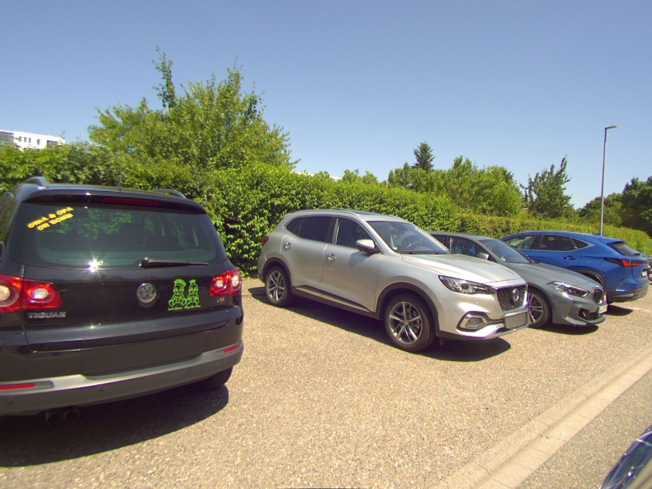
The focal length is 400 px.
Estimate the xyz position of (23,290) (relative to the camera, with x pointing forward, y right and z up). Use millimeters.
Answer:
(2214, -1656, -245)

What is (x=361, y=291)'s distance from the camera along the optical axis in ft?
18.1

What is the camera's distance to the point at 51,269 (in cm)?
226

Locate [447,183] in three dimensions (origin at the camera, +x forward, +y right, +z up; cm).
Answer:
(1777, 533, 260)

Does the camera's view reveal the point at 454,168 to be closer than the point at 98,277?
No

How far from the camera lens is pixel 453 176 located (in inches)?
751

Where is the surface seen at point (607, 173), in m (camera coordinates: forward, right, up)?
(25.74, 17.92, 4.34)

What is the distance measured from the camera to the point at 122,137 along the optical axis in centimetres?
1024

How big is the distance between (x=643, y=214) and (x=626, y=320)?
81182 mm

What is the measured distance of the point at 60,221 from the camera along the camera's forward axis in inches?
96.1

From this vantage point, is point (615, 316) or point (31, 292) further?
point (615, 316)

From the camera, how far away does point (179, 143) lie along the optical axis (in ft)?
29.8

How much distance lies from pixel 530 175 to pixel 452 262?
28372 millimetres

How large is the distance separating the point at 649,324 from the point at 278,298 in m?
6.77

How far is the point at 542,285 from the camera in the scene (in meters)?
6.58

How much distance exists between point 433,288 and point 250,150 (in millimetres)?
8769

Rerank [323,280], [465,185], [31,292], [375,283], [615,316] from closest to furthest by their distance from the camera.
1. [31,292]
2. [375,283]
3. [323,280]
4. [615,316]
5. [465,185]

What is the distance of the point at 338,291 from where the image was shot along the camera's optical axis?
19.1 feet

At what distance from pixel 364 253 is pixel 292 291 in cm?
173

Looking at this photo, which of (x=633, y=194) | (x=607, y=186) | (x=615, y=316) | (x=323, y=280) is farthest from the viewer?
(x=633, y=194)

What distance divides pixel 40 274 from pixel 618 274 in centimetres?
969

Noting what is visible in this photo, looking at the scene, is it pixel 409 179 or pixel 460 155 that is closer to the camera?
pixel 460 155

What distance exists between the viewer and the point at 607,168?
25698 millimetres
